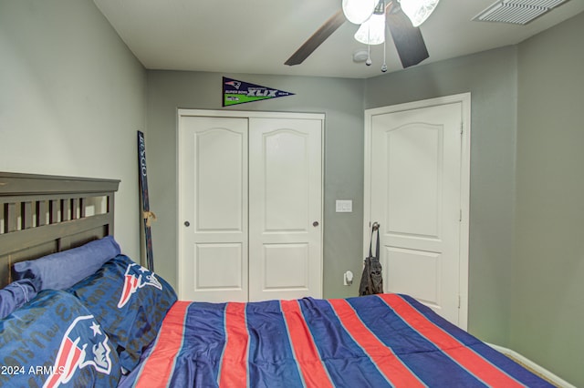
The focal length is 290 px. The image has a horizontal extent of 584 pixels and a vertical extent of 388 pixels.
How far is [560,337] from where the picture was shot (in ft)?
6.61

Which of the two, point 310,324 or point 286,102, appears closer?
point 310,324

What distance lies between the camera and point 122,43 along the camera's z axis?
2.27m

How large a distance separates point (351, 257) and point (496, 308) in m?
1.30

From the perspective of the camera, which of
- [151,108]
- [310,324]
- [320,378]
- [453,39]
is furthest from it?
[151,108]

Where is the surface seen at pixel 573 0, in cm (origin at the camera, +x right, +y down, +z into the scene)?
(170, -117, 177)

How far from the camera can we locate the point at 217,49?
7.95 ft

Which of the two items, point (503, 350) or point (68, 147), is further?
point (503, 350)

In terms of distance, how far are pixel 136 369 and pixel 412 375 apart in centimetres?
102

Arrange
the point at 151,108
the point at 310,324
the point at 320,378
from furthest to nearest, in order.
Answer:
the point at 151,108
the point at 310,324
the point at 320,378

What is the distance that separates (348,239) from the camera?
10.2 ft

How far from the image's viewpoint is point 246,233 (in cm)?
300

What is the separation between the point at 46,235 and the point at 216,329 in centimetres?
84

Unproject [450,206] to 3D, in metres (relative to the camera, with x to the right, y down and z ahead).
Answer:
(1.43, 0.11, 2.64)

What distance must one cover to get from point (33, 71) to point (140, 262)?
181 centimetres

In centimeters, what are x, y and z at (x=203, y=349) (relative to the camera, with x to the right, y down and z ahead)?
(-38, 67, 125)

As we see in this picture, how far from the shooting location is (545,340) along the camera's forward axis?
6.96 feet

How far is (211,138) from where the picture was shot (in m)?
2.95

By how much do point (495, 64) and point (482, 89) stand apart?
0.21 meters

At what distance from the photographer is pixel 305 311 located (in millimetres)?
1669

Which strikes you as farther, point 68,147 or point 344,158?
point 344,158

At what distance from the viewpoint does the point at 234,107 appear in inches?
116

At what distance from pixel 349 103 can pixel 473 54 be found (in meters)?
1.13
